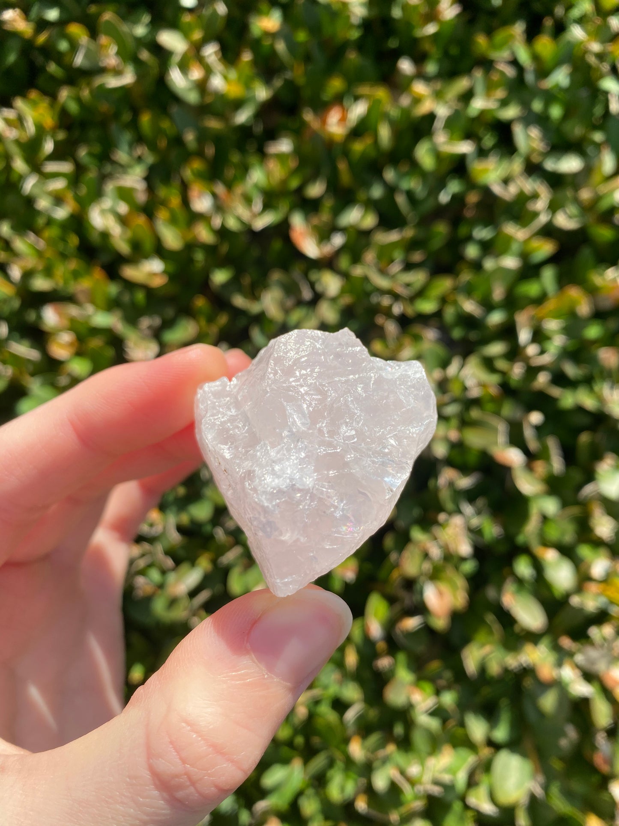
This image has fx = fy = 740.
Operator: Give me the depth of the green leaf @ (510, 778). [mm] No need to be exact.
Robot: I'd say 257 mm.
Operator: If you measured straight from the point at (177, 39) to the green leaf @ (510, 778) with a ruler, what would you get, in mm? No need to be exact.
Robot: I get 291 mm.
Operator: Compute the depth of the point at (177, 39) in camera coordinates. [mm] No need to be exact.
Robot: The camera is 274 mm from the point at (177, 39).
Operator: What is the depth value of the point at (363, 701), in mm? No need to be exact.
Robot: Roughly 270 mm.
